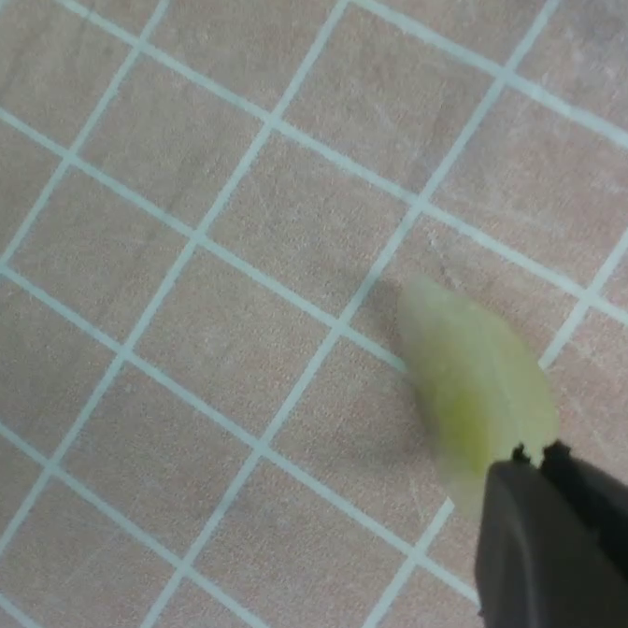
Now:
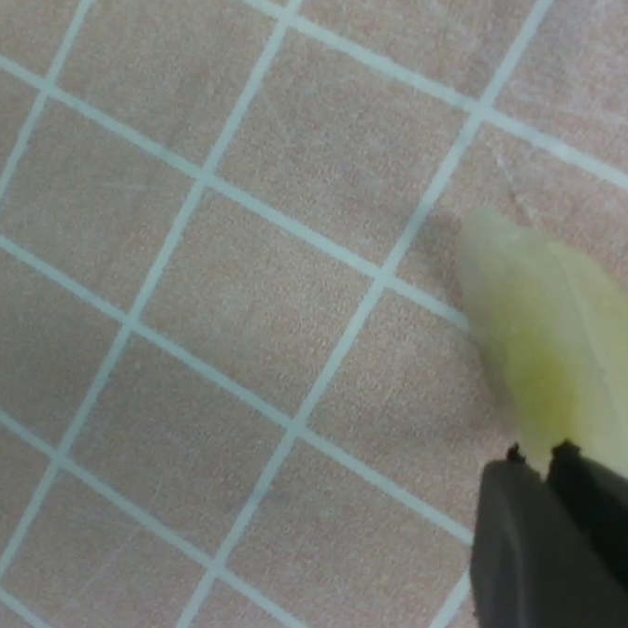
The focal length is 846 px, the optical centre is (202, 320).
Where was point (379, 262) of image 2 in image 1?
[336, 314]
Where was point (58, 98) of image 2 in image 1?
[78, 166]
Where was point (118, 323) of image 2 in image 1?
[113, 353]
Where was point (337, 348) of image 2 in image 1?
[298, 383]
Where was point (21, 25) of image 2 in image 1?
[52, 103]
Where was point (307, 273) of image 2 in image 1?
[277, 320]
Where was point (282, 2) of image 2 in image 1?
[269, 109]
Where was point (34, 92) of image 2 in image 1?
[57, 159]
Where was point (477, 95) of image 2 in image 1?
[417, 192]
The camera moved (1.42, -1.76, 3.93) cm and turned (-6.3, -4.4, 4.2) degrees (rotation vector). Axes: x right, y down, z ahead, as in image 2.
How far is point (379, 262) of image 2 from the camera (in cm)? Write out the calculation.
Match in image 1: (336, 314)
Lens distortion: small
Without the rotation = (336, 314) rotated by (6.3, 4.4, -4.2) degrees = (401, 207)
Parallax in y = 207 − 262 = -55 px
Pixels from centre = 207 − 320 = -113 px
Depth = (focal length × move down − pixels from centre × move ahead) ÷ parallax = (846 × (-1.76) − (-113) × 3.93) ÷ (-55) = (-1488.96 − (-444.09)) ÷ (-55) = -1044.87 ÷ (-55) = 19.0 cm
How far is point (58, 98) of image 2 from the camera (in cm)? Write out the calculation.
Match in image 1: (78, 166)
Lens distortion: small
Without the rotation = (78, 166) rotated by (6.3, 4.4, -4.2) degrees = (127, 77)
Parallax in x = 127 − 58 = 69 px
Pixels from centre = 127 − 202 = -75 px
Depth = (focal length × move right − pixels from centre × move ahead) ÷ parallax = (846 × 1.42 − (-75) × 3.93) ÷ 69 = (1201.32 − (-294.75)) ÷ 69 = 1496.07 ÷ 69 = 21.7 cm
